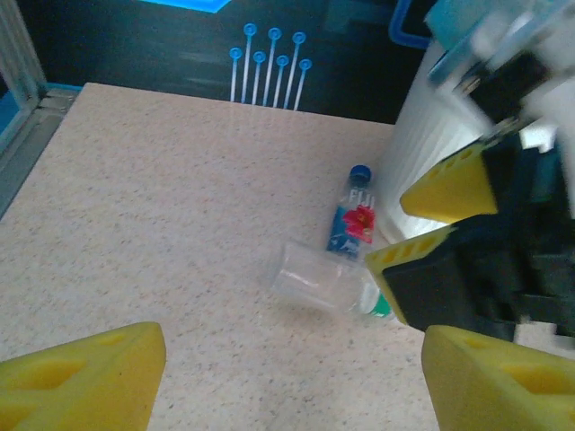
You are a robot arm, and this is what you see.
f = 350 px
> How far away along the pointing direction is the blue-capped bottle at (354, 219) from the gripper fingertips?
About 12 in.
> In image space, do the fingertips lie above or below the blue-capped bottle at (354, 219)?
Below.
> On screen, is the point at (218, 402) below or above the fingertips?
Below.
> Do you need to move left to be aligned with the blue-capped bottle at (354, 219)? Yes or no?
no
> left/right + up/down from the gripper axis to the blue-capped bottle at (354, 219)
3 in to the right, 5 in down.
